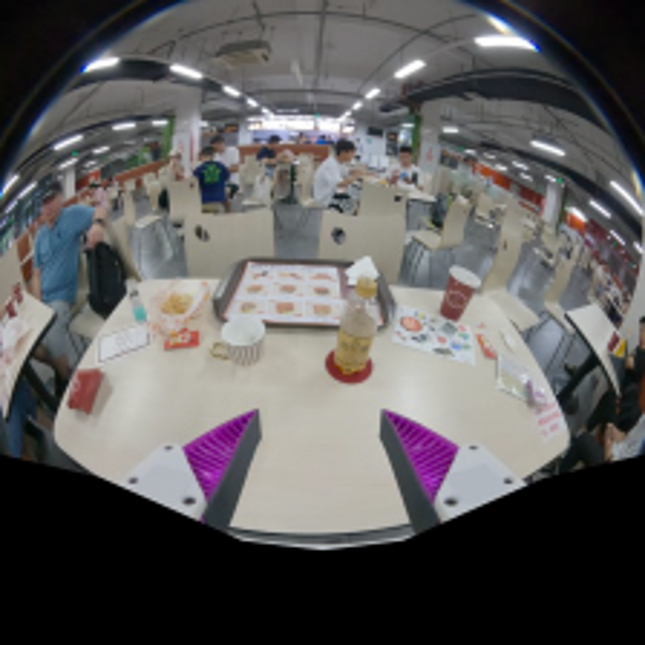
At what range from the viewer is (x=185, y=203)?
1836mm

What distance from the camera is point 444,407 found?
409 millimetres

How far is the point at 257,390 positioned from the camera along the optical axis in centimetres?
41.3

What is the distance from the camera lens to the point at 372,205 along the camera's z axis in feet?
5.590

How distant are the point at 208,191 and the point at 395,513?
102.24 inches

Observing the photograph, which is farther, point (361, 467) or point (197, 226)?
point (197, 226)

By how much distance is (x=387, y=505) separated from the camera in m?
0.273

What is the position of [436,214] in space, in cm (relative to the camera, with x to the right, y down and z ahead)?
(120.3, -114.4, 233.4)

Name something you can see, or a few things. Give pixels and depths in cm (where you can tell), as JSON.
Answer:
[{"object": "floor", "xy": [295, 234], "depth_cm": 310.6}, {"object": "dark ceiling", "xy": [303, 44]}]

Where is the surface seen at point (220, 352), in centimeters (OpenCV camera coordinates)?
(-20.4, 6.2, 46.3)

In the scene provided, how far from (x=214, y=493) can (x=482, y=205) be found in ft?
18.462

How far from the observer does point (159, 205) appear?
2.391 meters

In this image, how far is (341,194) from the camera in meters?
2.479

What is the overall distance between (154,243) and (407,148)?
370.0 cm

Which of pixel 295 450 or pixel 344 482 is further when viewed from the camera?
pixel 295 450

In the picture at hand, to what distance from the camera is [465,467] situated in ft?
0.242

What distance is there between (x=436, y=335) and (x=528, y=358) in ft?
1.033

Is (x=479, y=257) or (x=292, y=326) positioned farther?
(x=479, y=257)
